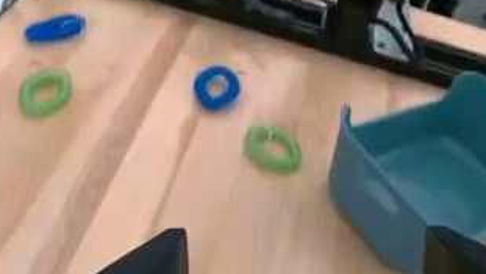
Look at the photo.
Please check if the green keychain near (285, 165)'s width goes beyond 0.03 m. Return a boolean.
true
